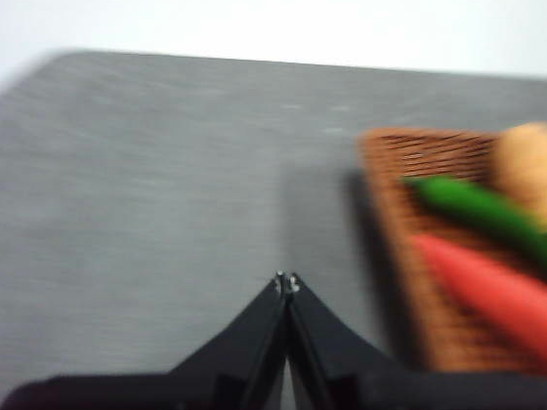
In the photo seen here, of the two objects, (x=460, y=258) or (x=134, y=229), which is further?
(x=134, y=229)

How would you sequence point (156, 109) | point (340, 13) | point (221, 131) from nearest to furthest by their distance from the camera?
point (221, 131), point (156, 109), point (340, 13)

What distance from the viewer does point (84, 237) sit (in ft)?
1.092

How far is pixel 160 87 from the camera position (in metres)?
0.606

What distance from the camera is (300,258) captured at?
1.086ft

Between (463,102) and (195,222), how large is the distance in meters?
0.478

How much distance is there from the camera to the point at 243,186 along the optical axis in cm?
40.9

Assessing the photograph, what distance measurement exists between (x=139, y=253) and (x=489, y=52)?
71.2cm

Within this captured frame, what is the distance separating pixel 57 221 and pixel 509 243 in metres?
0.344

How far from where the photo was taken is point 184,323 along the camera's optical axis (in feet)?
0.897

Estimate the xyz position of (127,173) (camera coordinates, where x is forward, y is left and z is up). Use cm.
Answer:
(41.3, 13.4, 2.9)

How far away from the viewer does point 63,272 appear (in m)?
0.302

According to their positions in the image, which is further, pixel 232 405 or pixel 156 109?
pixel 156 109

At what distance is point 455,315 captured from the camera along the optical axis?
284mm

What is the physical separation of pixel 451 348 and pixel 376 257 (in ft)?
0.473

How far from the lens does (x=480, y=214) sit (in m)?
0.341

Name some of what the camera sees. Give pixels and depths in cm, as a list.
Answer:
- carrot (514, 300): 25.8 cm
- basket (426, 285): 22.7 cm
- green vegetable (499, 224): 33.2 cm

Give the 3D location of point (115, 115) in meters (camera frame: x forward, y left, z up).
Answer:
(0.516, 0.181, 0.103)
